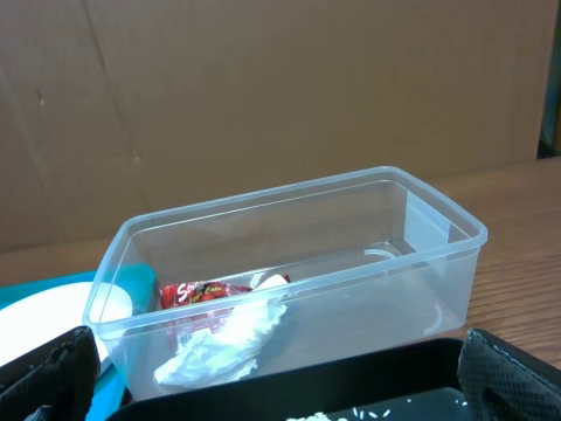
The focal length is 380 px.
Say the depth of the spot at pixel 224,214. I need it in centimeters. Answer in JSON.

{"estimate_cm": 42.8}

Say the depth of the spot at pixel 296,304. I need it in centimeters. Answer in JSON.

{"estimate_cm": 28.4}

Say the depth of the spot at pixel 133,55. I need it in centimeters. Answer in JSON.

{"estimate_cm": 51.9}

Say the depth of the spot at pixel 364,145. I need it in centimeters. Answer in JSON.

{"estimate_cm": 60.8}

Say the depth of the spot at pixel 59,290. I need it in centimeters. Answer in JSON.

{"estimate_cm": 44.1}

